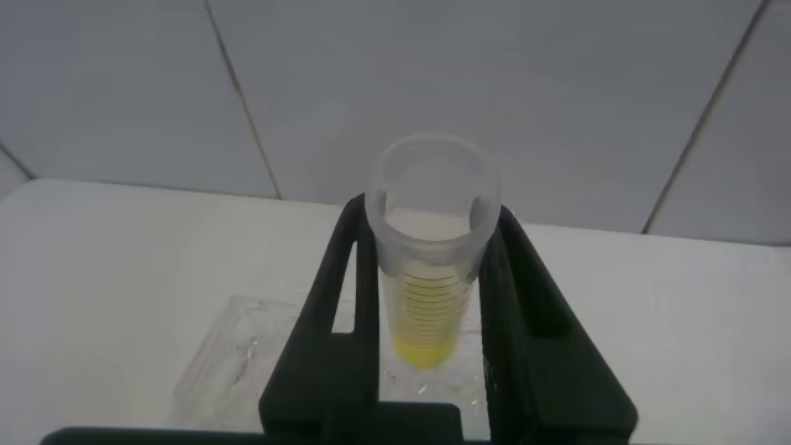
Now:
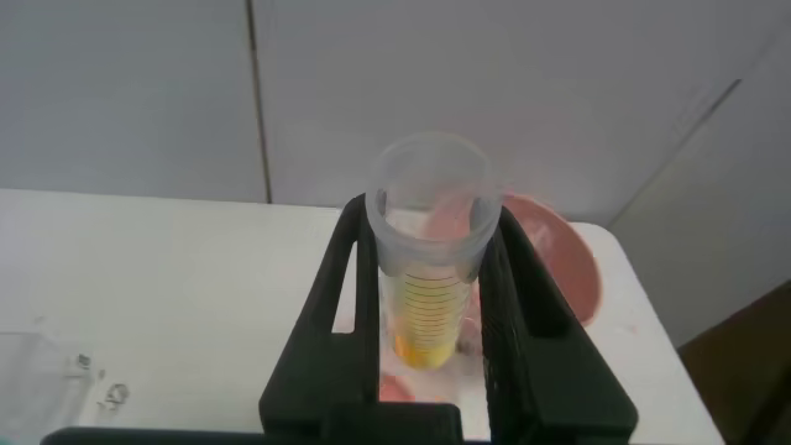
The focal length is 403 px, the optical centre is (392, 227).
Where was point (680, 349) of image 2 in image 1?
out of view
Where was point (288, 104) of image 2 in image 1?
[734, 131]
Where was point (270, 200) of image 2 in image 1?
[648, 231]
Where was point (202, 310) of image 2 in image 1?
[622, 338]
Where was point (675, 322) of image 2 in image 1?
out of view
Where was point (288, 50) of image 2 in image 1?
[773, 73]
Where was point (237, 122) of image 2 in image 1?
[662, 152]
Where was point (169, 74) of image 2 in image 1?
[619, 107]
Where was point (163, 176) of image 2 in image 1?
[553, 203]
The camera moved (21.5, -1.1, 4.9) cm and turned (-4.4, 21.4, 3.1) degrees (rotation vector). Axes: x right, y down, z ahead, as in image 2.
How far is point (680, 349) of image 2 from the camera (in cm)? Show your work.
In image 1: out of view, so can't triangulate
Depth by eye ≈ 84.9 cm
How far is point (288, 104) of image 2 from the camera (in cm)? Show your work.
In image 1: (734, 131)
Lens distortion: small
Corrected for the turn = (734, 131) rotated by (4.4, -21.4, -3.1) degrees = (529, 108)
Shift in x = 529 − 288 = 241 px
Pixels from centre = 529 − 392 = 137 px
Depth = (focal length × move right − pixels from centre × move ahead) ÷ shift = (403 × 21.5 − 137 × 4.9) ÷ 241 = (8664.5 − 671.3) ÷ 241 = 7993.2 ÷ 241 = 33.2 cm
